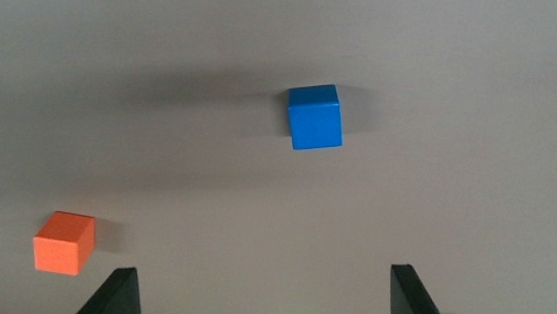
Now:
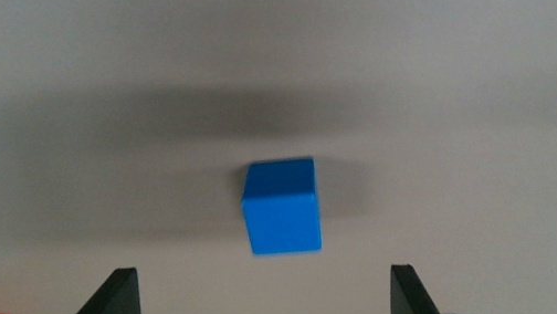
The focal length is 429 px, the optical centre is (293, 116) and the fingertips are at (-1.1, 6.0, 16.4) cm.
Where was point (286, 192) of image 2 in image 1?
[319, 102]
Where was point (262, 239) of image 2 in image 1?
[300, 137]
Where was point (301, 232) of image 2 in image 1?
[328, 131]
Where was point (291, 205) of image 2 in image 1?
[322, 110]
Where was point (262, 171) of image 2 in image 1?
[300, 91]
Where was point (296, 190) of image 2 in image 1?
[326, 100]
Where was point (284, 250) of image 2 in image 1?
[316, 145]
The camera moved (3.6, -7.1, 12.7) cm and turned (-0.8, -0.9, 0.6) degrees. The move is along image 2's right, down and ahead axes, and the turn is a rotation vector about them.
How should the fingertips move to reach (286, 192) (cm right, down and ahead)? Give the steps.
In image 1: (319, 102)
Lens distortion: small
Without the rotation = (319, 102) rotated by (0.8, 0.9, -0.6) degrees = (326, 96)
Shift in y = 96 - 192 = -96 px
Pixels from centre = 96 - 116 = -20 px
Depth = (focal length * move down - pixels from centre * move ahead) / shift = (429 * (-7.1) - (-20) * 12.7) / (-96) = (-3045.9 - (-254)) / (-96) = -2791.9 / (-96) = 29.1 cm
Right of the camera = (x - centre x) * depth / focal length = (286 - 293) * 29.1 / 429 = -0.5 cm
Down from the camera = (y - centre y) * depth / focal length = (192 - 116) * 29.1 / 429 = 5.2 cm
Offset = (right, down, depth) - fingertips = (-0.5, 5.2, 29.1) - (-1.1, 6.0, 16.4) = (0.6, -0.8, 12.7) cm
Between the fingers? no
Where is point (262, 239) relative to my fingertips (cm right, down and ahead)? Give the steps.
In image 1: (300, 137)
Lens distortion: small
Without the rotation = (300, 137) rotated by (0.8, 0.9, -0.6) degrees = (307, 131)
Shift in y = 131 - 239 = -108 px
Pixels from centre = 131 - 116 = 15 px
Depth = (focal length * move down - pixels from centre * move ahead) / shift = (429 * (-7.1) - 15 * 12.7) / (-108) = (-3045.9 - 190.5) / (-108) = -3236.4 / (-108) = 30.0 cm
Right of the camera = (x - centre x) * depth / focal length = (262 - 293) * 30.0 / 429 = -2.2 cm
Down from the camera = (y - centre y) * depth / focal length = (239 - 116) * 30.0 / 429 = 8.6 cm
Offset = (right, down, depth) - fingertips = (-2.2, 8.6, 30.0) - (-1.1, 6.0, 16.4) = (-1.1, 2.6, 13.6) cm
Between the fingers? no
